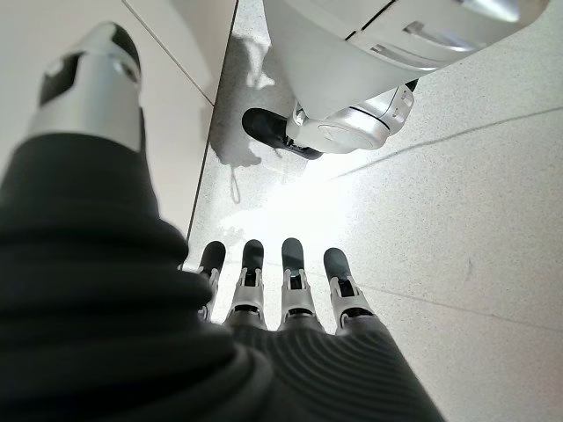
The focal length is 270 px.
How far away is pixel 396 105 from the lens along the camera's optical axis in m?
0.308

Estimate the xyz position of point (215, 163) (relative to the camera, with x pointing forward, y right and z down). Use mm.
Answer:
(607, -103, -70)

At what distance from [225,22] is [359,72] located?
403mm

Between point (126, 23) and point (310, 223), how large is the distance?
50.7 cm

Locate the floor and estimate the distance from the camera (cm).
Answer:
(475, 212), 64.8 cm

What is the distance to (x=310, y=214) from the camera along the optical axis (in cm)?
63.3

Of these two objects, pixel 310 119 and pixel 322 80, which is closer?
pixel 322 80

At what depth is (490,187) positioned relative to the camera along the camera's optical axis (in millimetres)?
645

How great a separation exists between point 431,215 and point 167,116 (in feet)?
1.986

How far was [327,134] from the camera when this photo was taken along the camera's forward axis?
0.354 meters

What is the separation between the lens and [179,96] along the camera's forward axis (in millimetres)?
370

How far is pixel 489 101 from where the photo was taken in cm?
63.2

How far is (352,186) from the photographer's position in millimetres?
633

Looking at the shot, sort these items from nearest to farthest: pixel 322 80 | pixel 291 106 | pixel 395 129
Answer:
pixel 322 80, pixel 395 129, pixel 291 106

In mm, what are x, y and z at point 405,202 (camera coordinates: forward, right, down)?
(641, 327, 18)

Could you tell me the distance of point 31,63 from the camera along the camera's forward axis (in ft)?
0.520

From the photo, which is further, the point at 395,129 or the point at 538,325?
the point at 538,325
